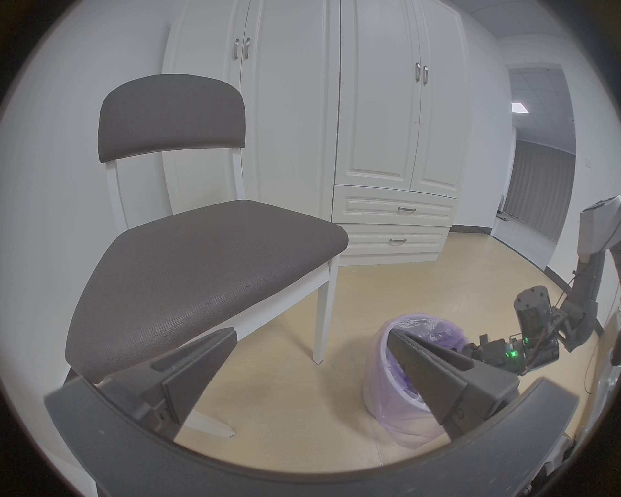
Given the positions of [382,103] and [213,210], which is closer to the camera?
[213,210]

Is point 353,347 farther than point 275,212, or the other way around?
point 353,347

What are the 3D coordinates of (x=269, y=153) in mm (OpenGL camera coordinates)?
(-163, 395, -622)

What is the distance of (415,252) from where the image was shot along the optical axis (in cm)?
93.5

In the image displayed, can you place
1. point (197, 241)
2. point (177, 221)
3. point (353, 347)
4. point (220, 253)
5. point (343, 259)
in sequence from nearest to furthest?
1. point (220, 253)
2. point (197, 241)
3. point (177, 221)
4. point (353, 347)
5. point (343, 259)

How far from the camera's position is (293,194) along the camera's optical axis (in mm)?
718

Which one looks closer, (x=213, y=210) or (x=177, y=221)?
(x=177, y=221)

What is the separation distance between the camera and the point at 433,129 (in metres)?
0.592

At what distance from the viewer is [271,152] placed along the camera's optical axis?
62.1 cm

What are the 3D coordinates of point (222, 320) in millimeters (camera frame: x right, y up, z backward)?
(-76, -61, -128)

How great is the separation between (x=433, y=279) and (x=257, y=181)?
42.01 inches

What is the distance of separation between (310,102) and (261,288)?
0.730m

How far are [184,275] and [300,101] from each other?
0.728 metres

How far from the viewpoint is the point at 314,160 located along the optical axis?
65.3cm

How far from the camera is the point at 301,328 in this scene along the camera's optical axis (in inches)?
22.93

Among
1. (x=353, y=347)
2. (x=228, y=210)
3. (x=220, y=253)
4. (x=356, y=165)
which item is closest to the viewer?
(x=220, y=253)

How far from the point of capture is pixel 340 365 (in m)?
0.454

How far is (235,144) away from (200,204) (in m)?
0.423

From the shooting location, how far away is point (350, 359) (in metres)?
0.473

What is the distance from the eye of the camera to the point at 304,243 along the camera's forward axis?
21.7 cm

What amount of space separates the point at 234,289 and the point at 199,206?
753mm

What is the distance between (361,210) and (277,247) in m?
0.662

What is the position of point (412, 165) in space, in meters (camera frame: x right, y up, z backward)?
(0.500, 0.407, -0.683)
